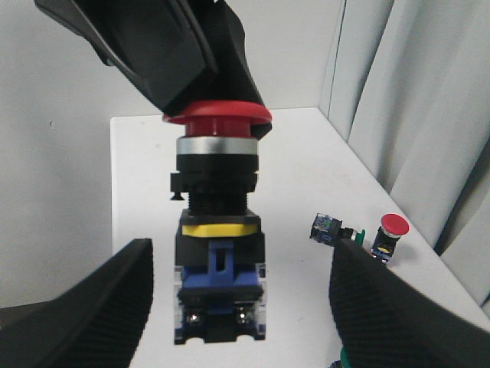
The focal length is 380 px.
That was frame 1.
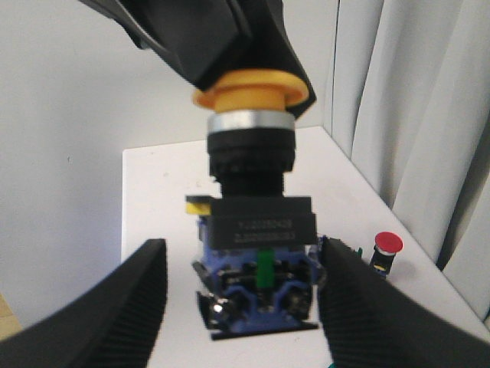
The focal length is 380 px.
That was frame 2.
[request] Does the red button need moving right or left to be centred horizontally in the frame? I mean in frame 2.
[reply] left
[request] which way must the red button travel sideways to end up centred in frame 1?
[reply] left
